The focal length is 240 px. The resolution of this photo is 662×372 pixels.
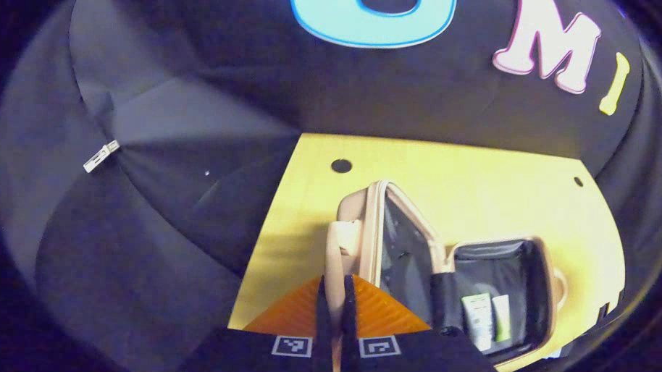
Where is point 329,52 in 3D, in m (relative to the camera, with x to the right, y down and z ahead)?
(-0.005, -0.292, 0.378)

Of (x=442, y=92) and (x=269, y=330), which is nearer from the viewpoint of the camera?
(x=269, y=330)

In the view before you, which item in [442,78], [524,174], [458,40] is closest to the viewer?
[458,40]

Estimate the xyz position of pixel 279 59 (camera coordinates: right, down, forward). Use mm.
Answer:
(-109, -294, 404)

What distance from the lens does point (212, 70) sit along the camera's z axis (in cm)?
42.8

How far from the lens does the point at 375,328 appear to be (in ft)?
0.271

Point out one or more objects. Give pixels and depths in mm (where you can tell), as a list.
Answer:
- small beige suitcase (374, 218)
- wooden table (468, 168): 575 mm

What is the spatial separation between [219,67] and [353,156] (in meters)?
0.442

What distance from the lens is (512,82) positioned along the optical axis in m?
0.360

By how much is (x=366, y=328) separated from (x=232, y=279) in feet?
2.138

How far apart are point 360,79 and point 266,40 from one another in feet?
0.716

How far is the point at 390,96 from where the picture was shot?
481mm

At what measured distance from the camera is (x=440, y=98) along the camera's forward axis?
458 millimetres

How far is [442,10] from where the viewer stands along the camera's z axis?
254mm

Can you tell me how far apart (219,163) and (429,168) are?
0.571 meters

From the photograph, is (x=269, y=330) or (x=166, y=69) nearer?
(x=269, y=330)

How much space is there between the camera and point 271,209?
1.718 ft

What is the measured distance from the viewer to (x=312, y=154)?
2.139 feet
